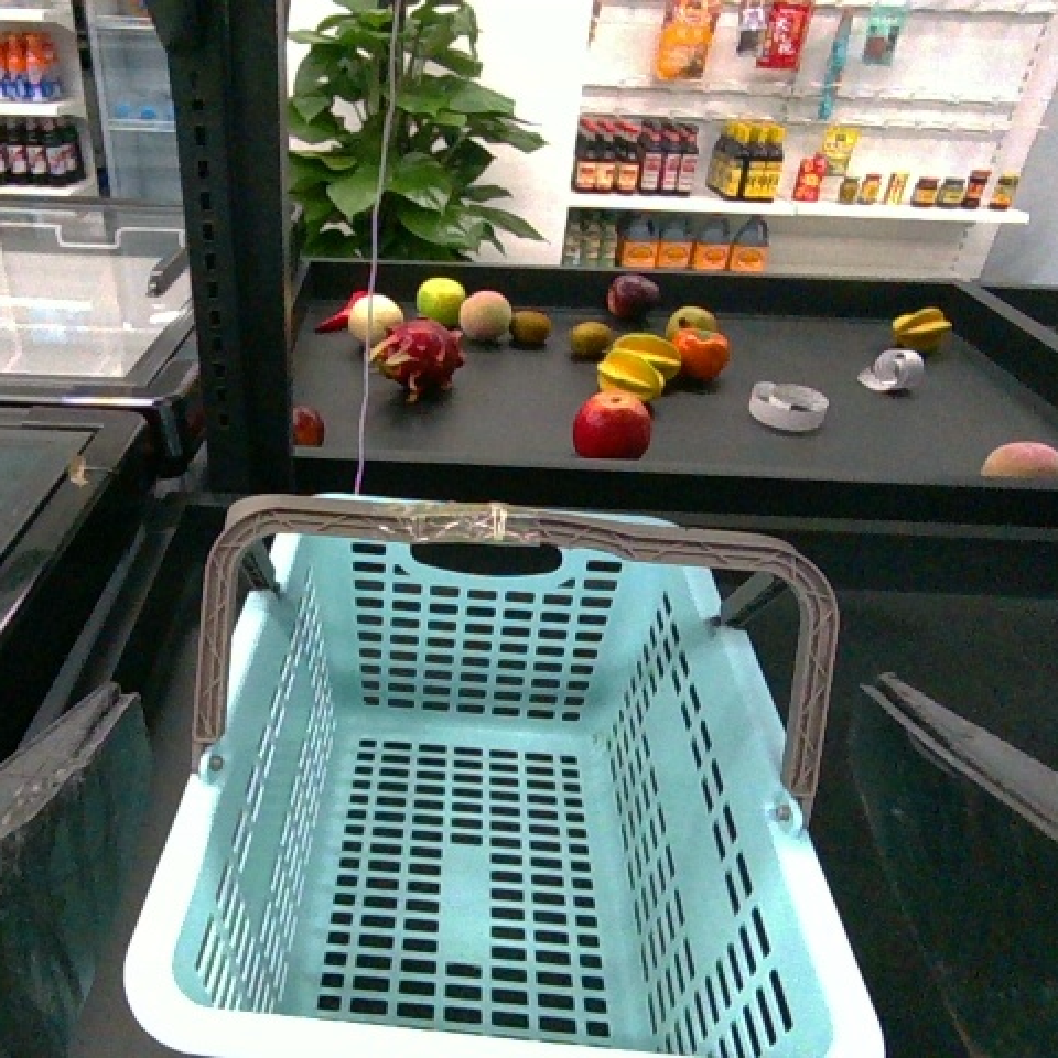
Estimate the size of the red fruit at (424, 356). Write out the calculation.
Actual size: about 11.4 cm
Edges: (395, 327), (451, 383)
Apparent size = sqrt((451 - 395)^2 + (383 - 327)^2) = 79 px
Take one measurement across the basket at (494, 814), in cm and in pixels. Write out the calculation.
Actual size: about 29.1 cm
Edges: (190, 776), (816, 776)
Apparent size = 816 - 190 = 626 px
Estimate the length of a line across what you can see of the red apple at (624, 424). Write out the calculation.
Actual size: about 9.5 cm
Edges: (574, 424), (651, 424)
Apparent size = 651 - 574 = 77 px
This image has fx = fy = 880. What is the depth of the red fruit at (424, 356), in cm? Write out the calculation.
Distance from the camera = focal length * actual size / apparent size = 880 * 11.4 / 79 = 127.0 cm
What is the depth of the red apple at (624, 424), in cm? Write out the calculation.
Distance from the camera = focal length * actual size / apparent size = 880 * 9.5 / 77 = 108.6 cm
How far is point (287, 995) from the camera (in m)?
0.52
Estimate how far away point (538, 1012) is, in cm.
52.4
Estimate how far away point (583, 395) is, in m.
1.31
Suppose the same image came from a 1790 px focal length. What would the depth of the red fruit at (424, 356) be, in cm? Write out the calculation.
Distance from the camera = focal length * actual size / apparent size = 1790 * 11.4 / 79 = 258.3 cm
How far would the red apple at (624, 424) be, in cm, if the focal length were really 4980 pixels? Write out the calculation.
Distance from the camera = focal length * actual size / apparent size = 4980 * 9.5 / 77 = 614.4 cm
